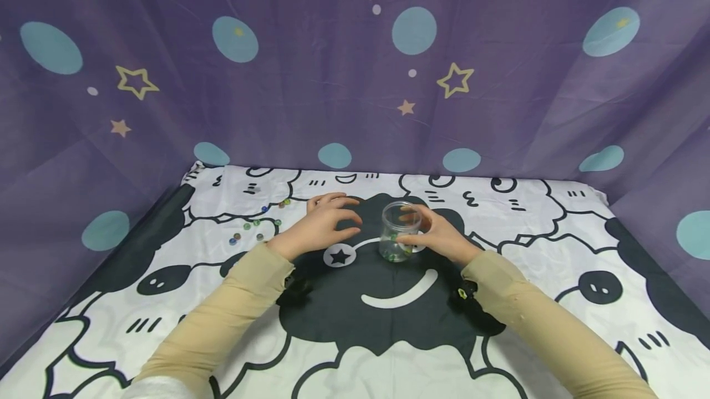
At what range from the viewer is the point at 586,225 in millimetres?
552

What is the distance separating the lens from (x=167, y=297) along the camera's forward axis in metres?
0.43

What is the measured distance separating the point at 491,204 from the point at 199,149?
2.356ft

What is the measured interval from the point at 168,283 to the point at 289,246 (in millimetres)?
266

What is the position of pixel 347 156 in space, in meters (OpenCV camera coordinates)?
(-0.037, -0.119, 0.660)

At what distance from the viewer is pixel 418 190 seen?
2.103 ft

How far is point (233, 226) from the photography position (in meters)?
0.55

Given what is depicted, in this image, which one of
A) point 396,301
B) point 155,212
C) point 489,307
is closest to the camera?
point 489,307

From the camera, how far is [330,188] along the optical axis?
0.64 m

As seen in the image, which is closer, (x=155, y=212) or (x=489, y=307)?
(x=489, y=307)

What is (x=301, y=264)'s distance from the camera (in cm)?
47.3

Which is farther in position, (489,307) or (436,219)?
(436,219)

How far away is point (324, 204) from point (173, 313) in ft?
0.97

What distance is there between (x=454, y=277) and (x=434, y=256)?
0.178 feet

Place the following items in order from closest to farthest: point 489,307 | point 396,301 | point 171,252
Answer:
point 489,307, point 396,301, point 171,252

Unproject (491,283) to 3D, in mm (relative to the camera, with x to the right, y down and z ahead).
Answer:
(171, 123, 349)

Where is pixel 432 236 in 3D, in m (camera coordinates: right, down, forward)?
(0.107, 0.063, 0.403)

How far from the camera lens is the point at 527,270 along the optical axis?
473 millimetres

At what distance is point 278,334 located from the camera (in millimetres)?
385

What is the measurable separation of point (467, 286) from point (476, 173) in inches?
15.00

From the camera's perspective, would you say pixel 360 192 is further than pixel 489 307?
Yes

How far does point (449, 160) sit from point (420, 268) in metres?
0.31

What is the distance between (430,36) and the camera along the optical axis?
1.450 feet
